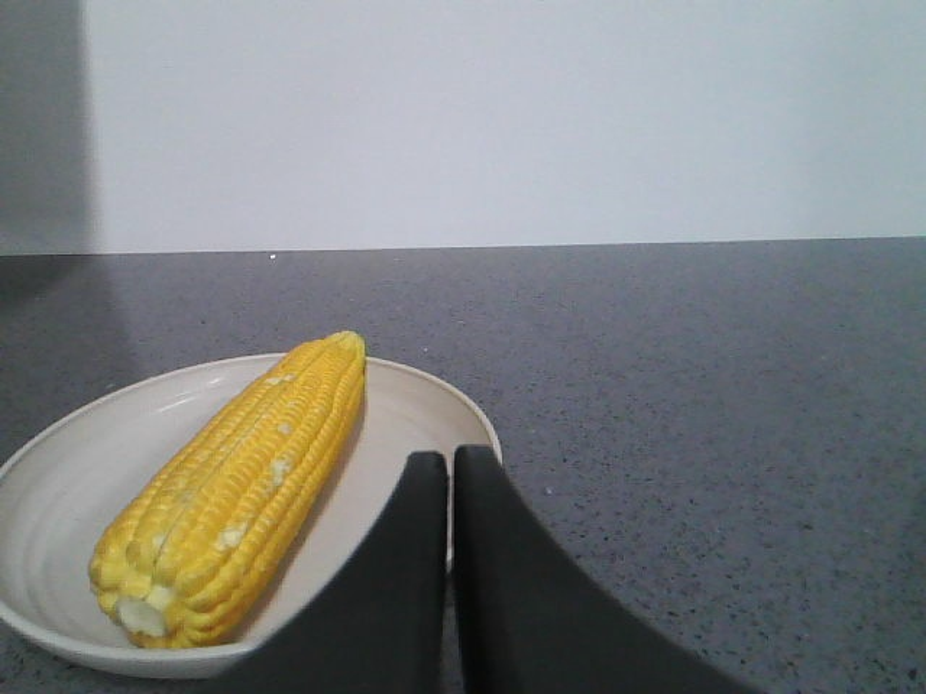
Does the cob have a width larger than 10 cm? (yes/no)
no

